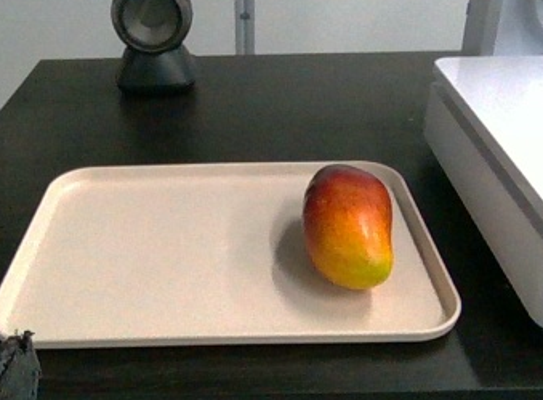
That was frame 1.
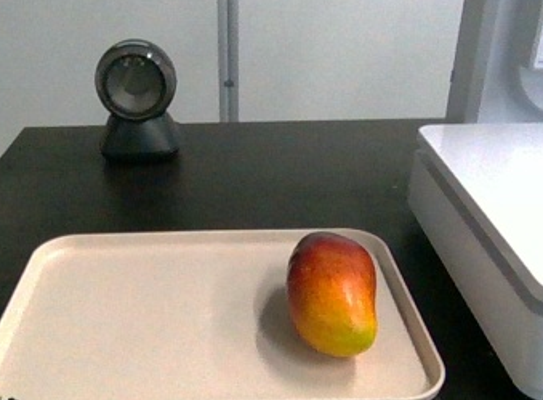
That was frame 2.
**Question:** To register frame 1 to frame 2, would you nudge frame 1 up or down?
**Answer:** down

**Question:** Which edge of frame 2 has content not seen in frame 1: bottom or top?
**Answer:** top

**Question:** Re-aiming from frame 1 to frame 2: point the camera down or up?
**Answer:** up

